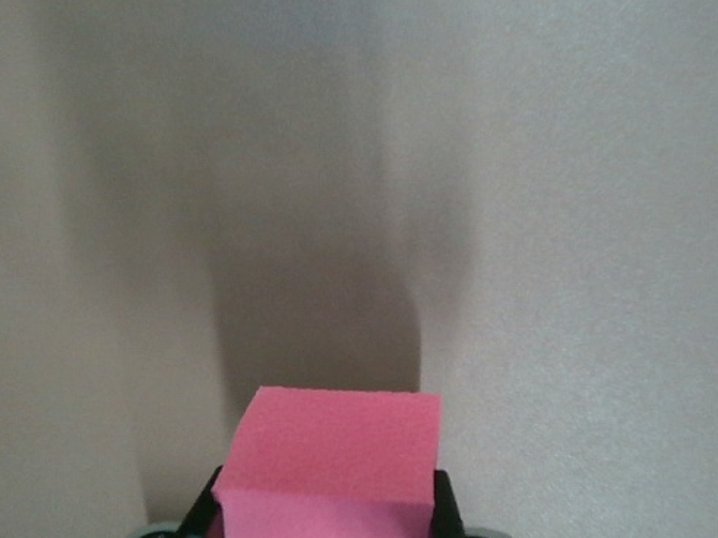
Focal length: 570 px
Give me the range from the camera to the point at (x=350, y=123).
195 millimeters
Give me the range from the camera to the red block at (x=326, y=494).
132 millimeters
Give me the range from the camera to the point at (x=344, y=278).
202 millimeters
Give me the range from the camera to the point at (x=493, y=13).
184 millimeters
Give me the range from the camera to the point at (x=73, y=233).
213 millimeters
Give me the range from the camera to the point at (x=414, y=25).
188 millimeters
